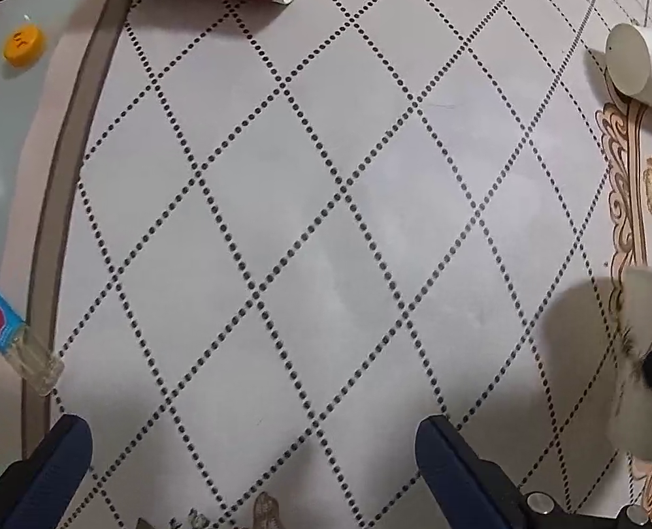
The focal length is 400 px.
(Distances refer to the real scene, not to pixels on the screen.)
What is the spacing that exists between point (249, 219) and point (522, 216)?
0.14 metres

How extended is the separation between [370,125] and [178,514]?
214 mm

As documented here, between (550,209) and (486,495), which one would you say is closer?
(486,495)

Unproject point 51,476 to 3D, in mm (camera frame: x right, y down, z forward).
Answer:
(-64, 50, 69)

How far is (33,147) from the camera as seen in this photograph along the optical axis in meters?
0.17

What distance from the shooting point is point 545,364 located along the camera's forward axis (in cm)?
18.3

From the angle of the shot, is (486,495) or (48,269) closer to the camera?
(486,495)

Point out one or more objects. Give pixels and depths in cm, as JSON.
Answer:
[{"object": "tablecloth", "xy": [313, 218], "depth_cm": 18.2}]

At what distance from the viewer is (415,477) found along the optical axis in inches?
6.71

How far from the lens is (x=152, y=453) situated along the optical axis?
160 mm

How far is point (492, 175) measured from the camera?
0.19 metres

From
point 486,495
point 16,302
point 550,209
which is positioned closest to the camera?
point 486,495

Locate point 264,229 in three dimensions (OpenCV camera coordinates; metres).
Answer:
(-0.027, -0.016, 0.179)

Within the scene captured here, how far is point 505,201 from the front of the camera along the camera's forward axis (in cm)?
19.2

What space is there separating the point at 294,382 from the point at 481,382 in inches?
3.57

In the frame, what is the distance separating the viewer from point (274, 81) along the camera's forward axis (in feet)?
0.62

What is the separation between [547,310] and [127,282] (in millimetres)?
211

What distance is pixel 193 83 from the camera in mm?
186
